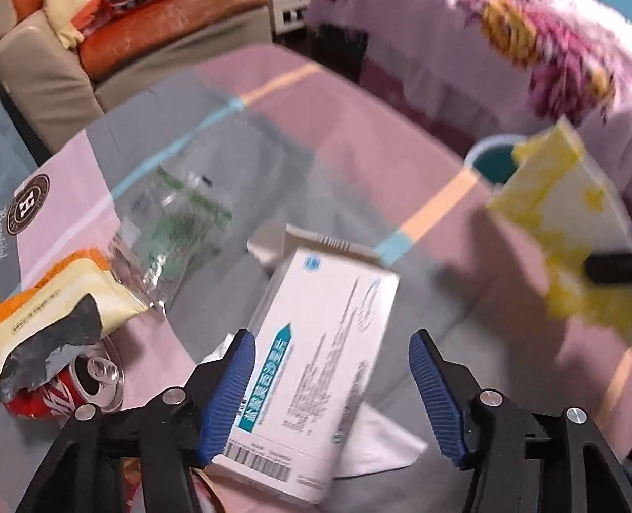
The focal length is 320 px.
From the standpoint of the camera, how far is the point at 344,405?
138mm

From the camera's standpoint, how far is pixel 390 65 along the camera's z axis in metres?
0.556

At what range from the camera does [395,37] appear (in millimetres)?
483

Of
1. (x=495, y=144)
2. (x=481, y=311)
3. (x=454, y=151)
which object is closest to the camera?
(x=481, y=311)

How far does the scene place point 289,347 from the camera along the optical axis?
152mm

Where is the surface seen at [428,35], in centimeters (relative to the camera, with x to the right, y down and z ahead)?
(18.9, -38.6, 42.5)

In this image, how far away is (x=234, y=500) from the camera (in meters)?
0.134

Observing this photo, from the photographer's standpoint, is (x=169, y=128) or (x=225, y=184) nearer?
(x=225, y=184)

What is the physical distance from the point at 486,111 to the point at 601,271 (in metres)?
0.424

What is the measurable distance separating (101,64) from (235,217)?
909 millimetres

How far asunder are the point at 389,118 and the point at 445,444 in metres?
0.266

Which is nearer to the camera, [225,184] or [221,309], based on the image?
[221,309]

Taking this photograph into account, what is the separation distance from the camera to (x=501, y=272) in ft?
0.623

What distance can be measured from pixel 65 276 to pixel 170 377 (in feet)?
0.297

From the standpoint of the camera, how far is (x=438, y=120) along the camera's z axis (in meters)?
0.534

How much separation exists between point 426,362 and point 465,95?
1.691 feet

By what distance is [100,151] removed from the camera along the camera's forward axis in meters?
0.270

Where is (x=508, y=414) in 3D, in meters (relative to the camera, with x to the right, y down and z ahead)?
(0.048, 0.040, 0.062)

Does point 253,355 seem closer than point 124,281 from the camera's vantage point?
Yes

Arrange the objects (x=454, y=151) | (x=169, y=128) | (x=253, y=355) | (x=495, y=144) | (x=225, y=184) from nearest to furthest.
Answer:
(x=253, y=355) → (x=225, y=184) → (x=169, y=128) → (x=495, y=144) → (x=454, y=151)

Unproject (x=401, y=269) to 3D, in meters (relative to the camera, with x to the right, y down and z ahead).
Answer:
(0.054, 0.008, 0.194)

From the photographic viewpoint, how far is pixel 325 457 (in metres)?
0.125

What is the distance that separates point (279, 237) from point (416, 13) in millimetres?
503
